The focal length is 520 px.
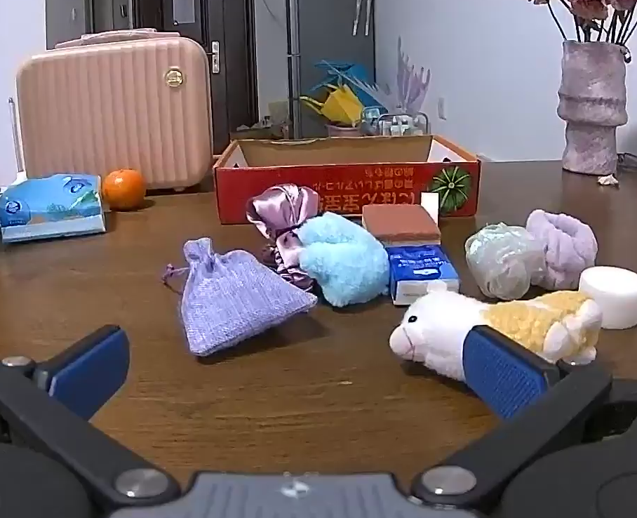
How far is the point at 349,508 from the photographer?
5.8 cm

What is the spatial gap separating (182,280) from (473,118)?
1644 millimetres

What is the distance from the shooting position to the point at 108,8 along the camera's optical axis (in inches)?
145.98

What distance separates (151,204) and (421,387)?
1.726 feet

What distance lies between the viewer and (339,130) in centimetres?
301.0

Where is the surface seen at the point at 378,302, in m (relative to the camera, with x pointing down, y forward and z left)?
(0.036, 0.431, -0.049)

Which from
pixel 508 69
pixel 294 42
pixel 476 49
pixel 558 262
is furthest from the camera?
pixel 294 42

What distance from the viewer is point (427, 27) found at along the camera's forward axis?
2215mm

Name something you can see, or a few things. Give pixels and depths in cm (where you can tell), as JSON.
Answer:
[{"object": "lilac pouch", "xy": [238, 297], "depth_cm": 37.0}, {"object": "flower vase", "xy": [592, 107], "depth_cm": 79.9}, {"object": "open red cardboard box", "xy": [343, 188], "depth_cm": 62.0}, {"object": "purple satin scrunchie", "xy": [283, 209], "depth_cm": 46.3}, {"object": "lilac rolled cloth", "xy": [564, 248], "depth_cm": 40.8}, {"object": "pale mesh ball", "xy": [501, 258]}]

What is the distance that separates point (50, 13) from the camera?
2484 millimetres

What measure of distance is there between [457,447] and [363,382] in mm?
82

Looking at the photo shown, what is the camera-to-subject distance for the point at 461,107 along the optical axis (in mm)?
1963

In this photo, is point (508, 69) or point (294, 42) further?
point (294, 42)

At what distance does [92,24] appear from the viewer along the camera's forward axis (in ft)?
11.52

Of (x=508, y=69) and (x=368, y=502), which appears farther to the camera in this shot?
(x=508, y=69)

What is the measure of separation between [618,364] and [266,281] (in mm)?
263

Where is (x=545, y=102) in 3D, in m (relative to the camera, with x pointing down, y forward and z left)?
(-0.430, 1.352, -0.653)

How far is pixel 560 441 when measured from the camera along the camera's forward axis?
0.245ft
